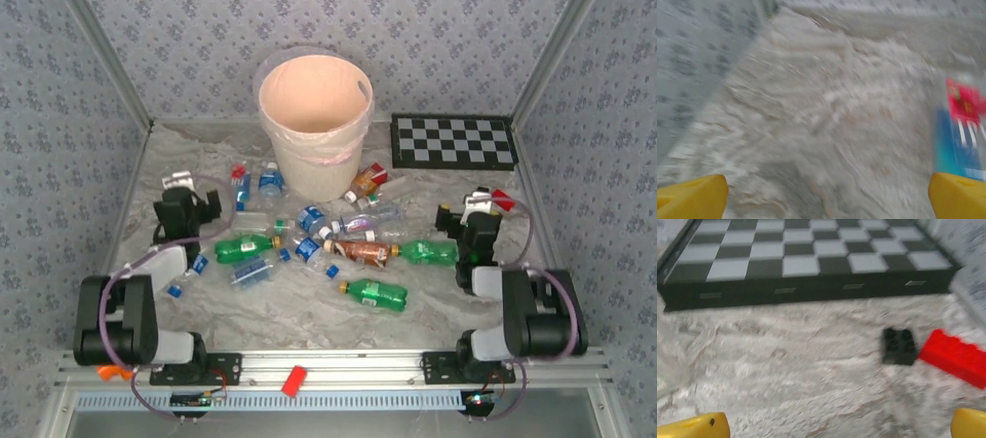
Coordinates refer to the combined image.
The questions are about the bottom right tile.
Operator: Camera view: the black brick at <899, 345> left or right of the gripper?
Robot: Right
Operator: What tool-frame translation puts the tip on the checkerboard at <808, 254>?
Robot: Left by 1.4 inches, up by 1.7 inches, forward by 8.9 inches
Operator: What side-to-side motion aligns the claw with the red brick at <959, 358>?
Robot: Right by 4.3 inches
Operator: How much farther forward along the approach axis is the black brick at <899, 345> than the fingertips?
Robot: 4.8 inches
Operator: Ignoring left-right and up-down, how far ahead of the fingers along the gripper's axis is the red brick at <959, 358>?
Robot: 4.2 inches
